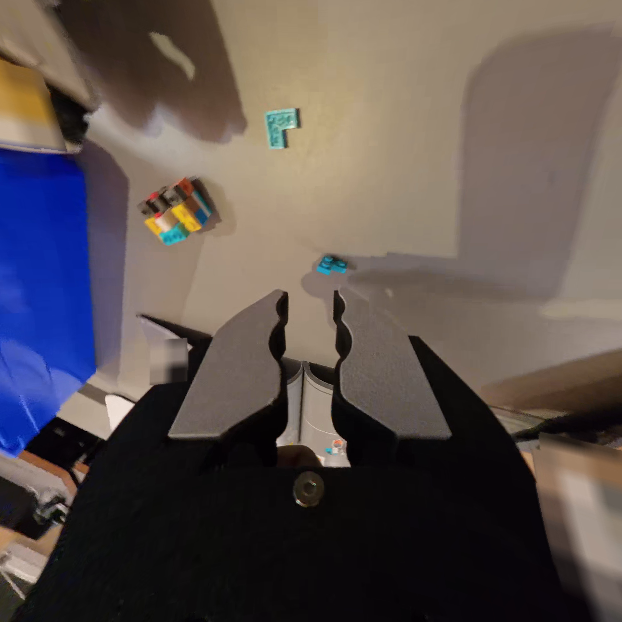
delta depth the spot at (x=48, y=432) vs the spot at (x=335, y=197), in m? 1.351 metres
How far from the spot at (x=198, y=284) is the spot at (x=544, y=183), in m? 0.218 metres
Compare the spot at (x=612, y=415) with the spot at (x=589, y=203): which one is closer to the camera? The spot at (x=589, y=203)
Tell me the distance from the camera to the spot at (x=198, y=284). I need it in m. 0.208 metres
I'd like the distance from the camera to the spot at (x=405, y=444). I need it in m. 0.062 metres
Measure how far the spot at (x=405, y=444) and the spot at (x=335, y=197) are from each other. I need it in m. 0.127 metres
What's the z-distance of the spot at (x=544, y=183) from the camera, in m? 0.119 metres
